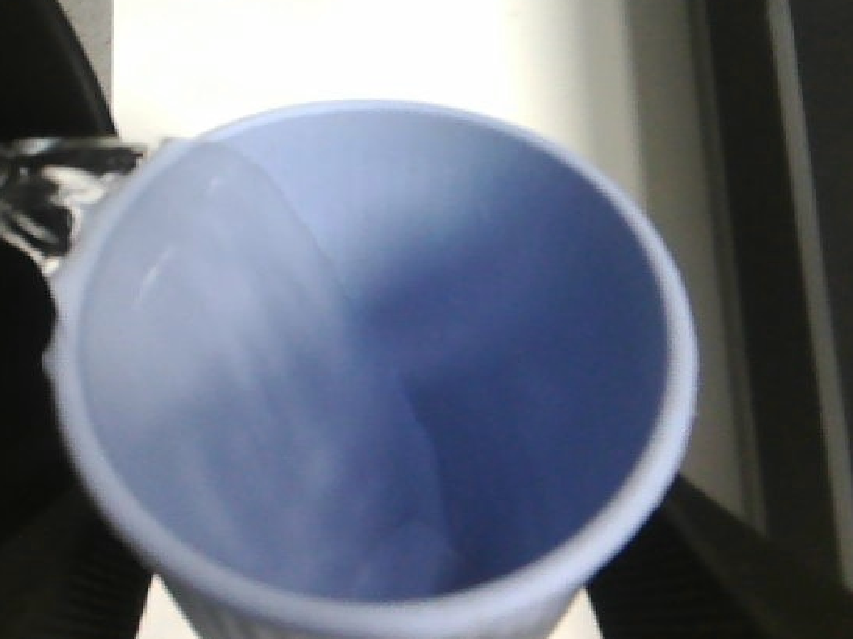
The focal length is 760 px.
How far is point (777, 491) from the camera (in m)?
0.26
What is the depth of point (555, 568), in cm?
7.6
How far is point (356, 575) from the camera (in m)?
0.17
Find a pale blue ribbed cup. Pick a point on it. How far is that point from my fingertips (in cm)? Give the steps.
Where the fingertips would meet: pixel (378, 491), depth ~ 11.7 cm
Pale blue ribbed cup: pixel (428, 541), depth ~ 17.6 cm
Ahead = object depth - fingertip depth = 17.6 - 11.7 = 5.9 cm
Right of the fingertips ~ 1.2 cm
Down from the fingertips ~ 2.7 cm
Straight-line distance = sqrt(ahead**2 + right**2 + down**2) = sqrt(5.9**2 + 1.2**2 + 2.7**2) = 6.6 cm
